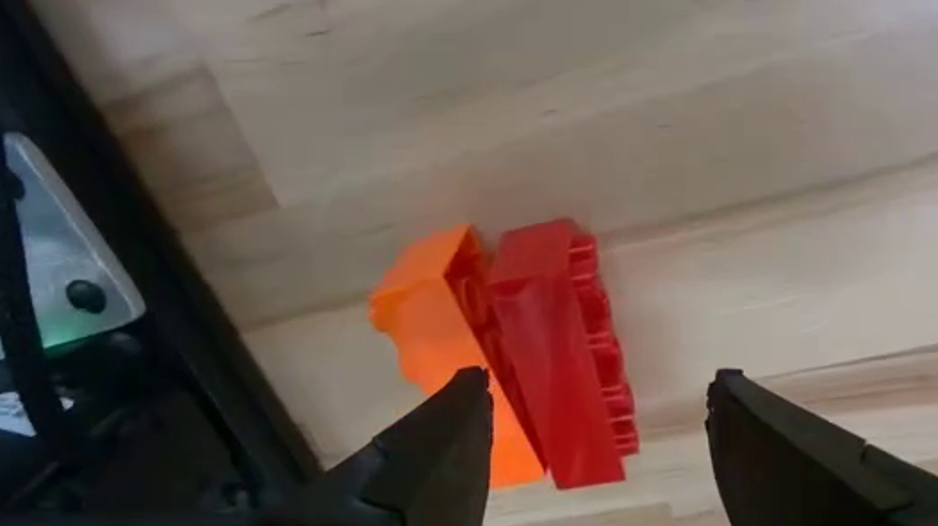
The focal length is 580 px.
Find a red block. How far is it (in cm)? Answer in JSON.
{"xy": [546, 287], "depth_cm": 12.2}
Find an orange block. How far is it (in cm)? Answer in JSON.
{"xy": [430, 307], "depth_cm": 13.0}
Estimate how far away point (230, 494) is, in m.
0.17
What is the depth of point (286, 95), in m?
0.14
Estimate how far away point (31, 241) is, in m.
0.14
